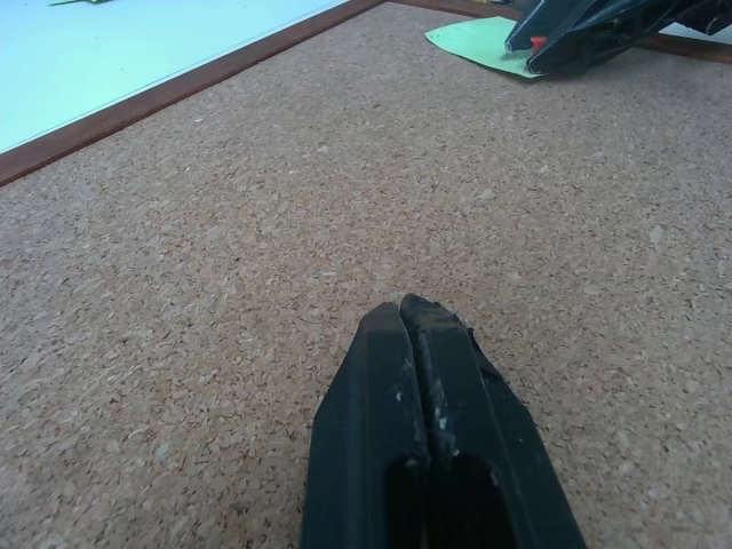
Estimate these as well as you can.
- Let me know the depth of pixel (x=165, y=175).
- roughly 15.5 centimetres
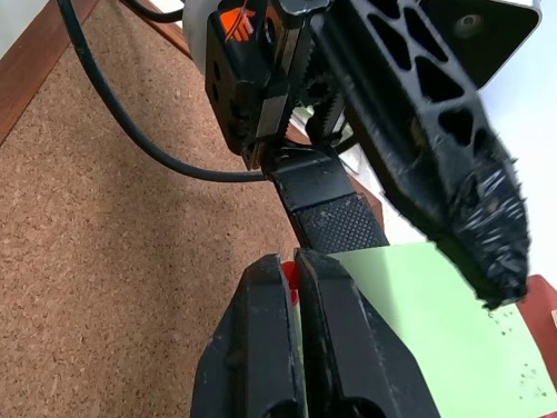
- Let me know the depth of pixel (x=501, y=153).
- roughly 8.4 centimetres
